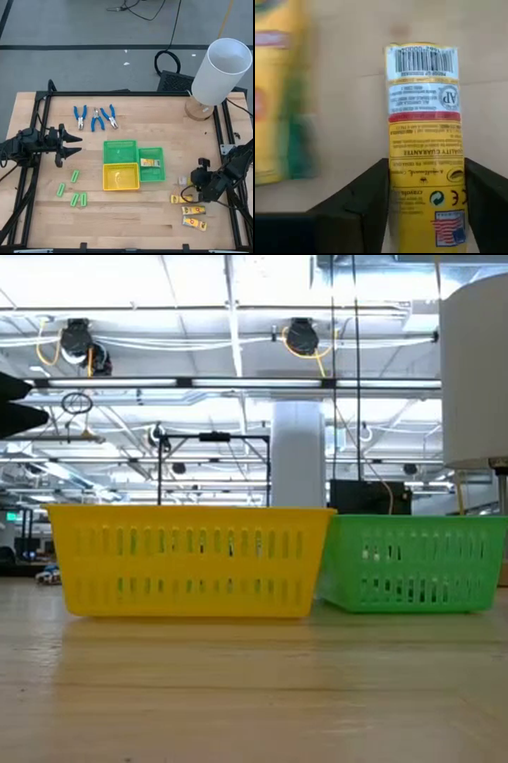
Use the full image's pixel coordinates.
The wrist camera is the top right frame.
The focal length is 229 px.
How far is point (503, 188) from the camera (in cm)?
7.2
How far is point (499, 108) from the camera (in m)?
0.117
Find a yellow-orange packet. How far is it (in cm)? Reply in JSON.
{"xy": [421, 120], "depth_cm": 9.2}
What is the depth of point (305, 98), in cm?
11.5
